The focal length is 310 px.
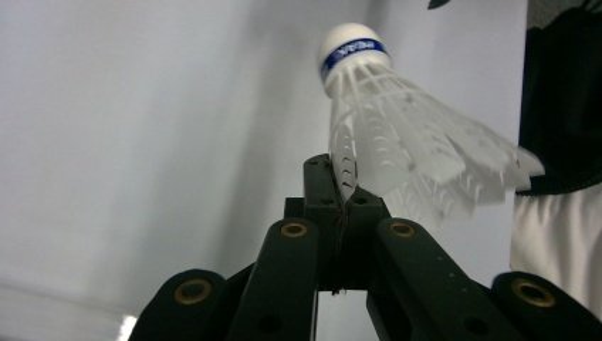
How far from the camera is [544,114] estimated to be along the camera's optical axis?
0.872 feet

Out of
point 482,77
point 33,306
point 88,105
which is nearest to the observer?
point 33,306

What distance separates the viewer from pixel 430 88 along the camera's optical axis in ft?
0.845

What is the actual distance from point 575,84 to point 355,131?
0.908 feet

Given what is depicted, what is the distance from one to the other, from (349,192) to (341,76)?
0.121 feet

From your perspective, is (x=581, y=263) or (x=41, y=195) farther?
(x=581, y=263)

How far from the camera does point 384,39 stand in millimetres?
264

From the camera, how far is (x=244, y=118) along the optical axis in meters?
0.243

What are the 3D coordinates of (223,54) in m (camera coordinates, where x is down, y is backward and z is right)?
(-0.095, -0.253, -0.064)

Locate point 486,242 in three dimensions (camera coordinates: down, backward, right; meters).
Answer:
(0.055, -0.234, 0.141)

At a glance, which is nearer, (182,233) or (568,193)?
(182,233)

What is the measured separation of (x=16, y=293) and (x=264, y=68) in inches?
9.35

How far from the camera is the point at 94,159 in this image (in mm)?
230

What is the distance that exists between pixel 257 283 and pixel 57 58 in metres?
0.288

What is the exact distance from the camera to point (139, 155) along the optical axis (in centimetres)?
23.2

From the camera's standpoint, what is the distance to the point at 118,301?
0.690 feet

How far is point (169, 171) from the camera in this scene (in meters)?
0.231
